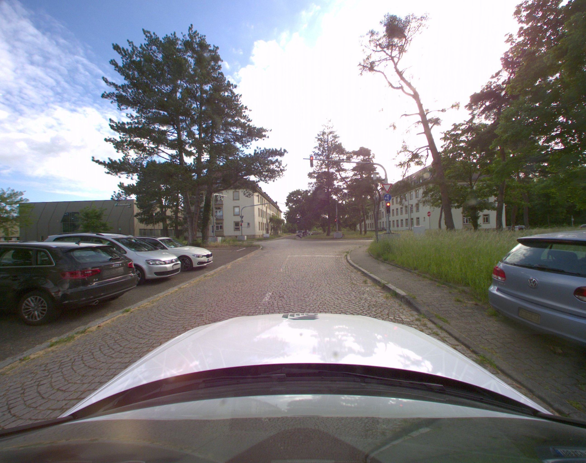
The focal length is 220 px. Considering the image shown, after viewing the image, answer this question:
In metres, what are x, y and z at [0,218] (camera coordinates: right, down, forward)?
(-39.60, -1.48, 29.24)

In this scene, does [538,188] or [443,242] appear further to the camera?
[538,188]

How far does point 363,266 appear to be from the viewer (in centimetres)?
887

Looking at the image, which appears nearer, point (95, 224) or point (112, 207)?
point (95, 224)

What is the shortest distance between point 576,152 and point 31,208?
57.6m

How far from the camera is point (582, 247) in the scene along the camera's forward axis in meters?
2.44

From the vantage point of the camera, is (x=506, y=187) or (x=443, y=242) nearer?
(x=443, y=242)

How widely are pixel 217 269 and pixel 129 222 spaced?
2148 inches

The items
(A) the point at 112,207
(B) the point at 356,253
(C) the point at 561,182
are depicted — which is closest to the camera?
(B) the point at 356,253

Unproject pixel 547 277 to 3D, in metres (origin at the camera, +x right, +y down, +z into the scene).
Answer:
(2.88, 0.54, 2.53)

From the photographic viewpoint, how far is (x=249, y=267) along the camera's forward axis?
389 inches

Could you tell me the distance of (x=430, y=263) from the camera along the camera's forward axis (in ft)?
21.4

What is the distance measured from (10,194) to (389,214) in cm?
8168

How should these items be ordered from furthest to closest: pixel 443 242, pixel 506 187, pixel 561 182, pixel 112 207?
pixel 112 207
pixel 506 187
pixel 561 182
pixel 443 242

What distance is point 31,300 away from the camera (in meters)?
3.88

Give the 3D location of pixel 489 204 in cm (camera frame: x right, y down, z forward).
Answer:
(2093, -272, 2387)

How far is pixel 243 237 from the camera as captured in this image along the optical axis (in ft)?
134

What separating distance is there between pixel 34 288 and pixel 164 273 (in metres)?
3.08

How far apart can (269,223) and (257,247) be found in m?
49.8

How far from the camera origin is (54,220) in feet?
169

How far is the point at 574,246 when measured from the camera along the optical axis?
8.14 feet

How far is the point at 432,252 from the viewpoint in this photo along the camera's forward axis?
6.77 m

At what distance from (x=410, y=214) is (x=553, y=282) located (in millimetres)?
63199
